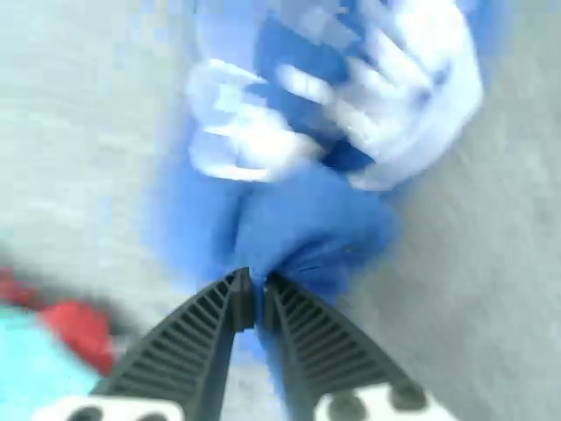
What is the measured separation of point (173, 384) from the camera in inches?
3.19

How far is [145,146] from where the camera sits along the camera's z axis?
9.58 inches

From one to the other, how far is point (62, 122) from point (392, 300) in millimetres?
228

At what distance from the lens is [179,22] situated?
0.239 m

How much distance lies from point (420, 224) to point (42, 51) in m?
0.257

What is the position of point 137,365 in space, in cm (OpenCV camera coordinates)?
(-3.1, 3.4, 8.7)

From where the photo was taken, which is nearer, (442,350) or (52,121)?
(442,350)

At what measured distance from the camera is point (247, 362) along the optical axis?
0.749ft

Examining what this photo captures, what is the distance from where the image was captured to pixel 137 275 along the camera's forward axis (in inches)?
9.50

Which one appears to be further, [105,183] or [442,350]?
[105,183]

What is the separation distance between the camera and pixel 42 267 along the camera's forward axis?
9.89 inches

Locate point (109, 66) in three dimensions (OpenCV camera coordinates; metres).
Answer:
(-0.106, -0.090, 0.247)

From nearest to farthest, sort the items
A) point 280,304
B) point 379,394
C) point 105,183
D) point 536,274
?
1. point 379,394
2. point 280,304
3. point 536,274
4. point 105,183

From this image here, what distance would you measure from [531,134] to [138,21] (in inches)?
9.22

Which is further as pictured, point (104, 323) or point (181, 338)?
point (104, 323)

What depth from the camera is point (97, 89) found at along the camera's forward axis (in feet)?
0.815

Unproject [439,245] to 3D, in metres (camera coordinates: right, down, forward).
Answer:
(0.088, 0.018, 0.216)

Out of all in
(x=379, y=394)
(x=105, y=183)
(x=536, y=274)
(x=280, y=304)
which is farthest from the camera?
(x=105, y=183)

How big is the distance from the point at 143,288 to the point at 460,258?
18.4cm

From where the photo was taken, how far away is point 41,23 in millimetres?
253

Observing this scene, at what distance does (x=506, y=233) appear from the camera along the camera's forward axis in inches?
8.33

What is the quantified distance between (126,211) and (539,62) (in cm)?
24.7

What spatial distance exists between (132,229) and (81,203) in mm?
38
